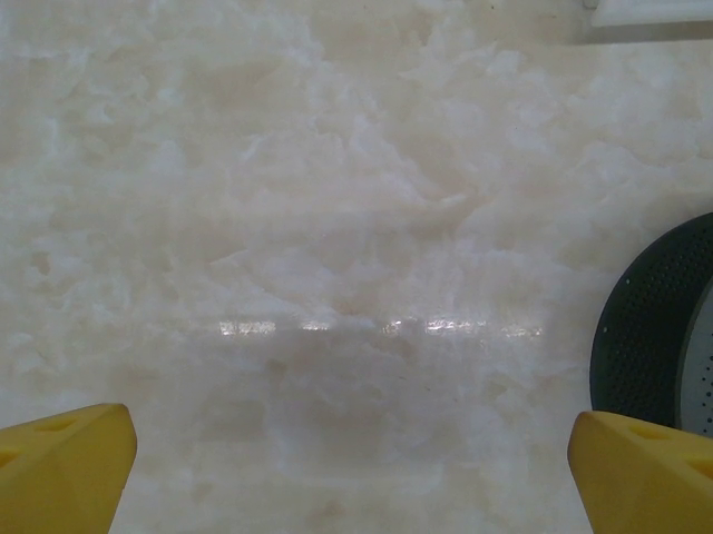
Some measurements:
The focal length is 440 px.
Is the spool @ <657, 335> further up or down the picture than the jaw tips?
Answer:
up
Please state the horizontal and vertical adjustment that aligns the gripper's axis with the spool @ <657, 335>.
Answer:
right 15.7 cm and down 5.6 cm
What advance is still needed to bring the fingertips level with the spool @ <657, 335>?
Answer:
11.8 cm
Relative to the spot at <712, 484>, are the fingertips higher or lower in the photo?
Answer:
higher
